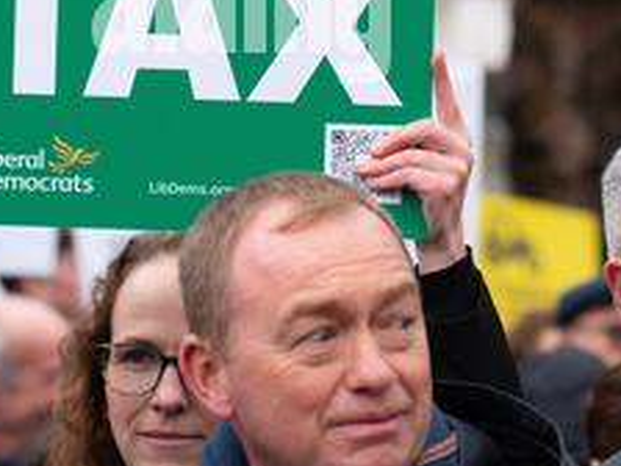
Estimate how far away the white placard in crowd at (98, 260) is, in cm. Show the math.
Endpoints: (133, 231), (82, 302)
True span ≈ 28.1 cm
Span in pixels = √((133 − 82)² + (302 − 231)²) = 87 px
Focal length ≈ 3290 px
Depth = focal length × true span ÷ span in pixels = 3290 × 28.1 ÷ 87 = 1062.6 cm
